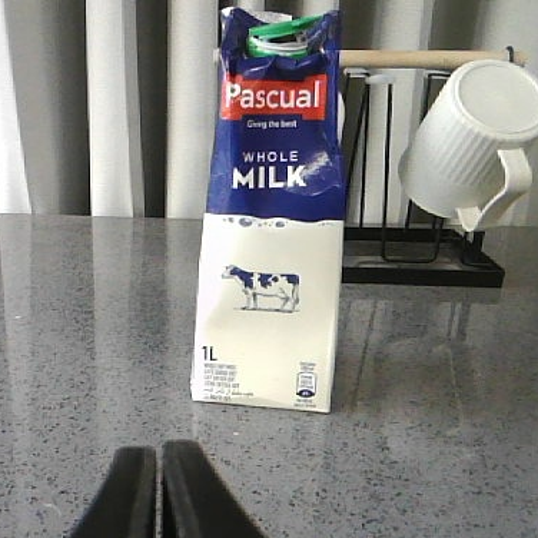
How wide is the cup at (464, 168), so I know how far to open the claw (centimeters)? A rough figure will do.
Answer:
8 cm
